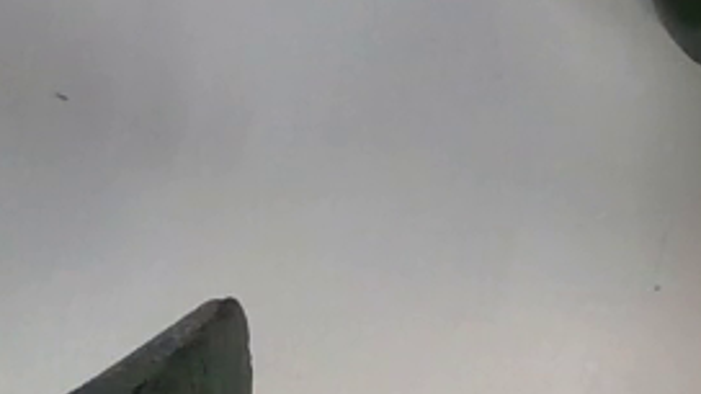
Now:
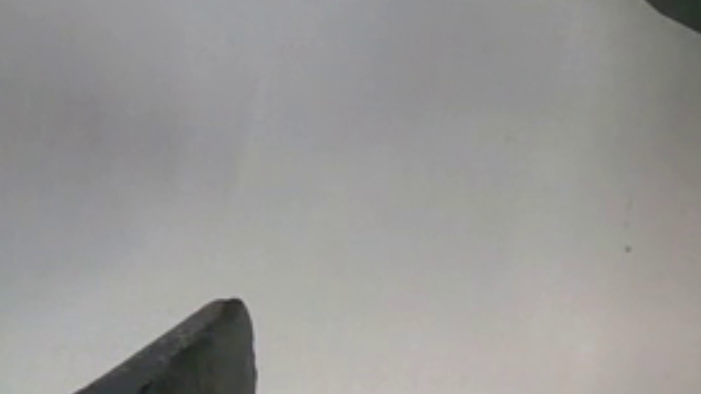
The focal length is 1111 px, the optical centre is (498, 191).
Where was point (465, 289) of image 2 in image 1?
[499, 322]
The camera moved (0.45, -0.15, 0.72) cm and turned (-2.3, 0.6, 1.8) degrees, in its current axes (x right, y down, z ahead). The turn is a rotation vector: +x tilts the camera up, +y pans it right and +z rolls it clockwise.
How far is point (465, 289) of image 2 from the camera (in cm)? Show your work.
Match in image 1: (499, 322)
Lens distortion: small
With the camera's turn undone = (499, 322) rotated by (2.3, -0.6, -1.8) degrees = (491, 277)
Shift in x = 491 - 465 = 26 px
Pixels from centre = 491 - 498 = -7 px
Depth = (focal length * move right - pixels from centre * move ahead) / shift = (1111 * 0.45 - (-7) * 0.72) / 26 = (499.95 - (-5.04)) / 26 = 504.99 / 26 = 19.4 cm
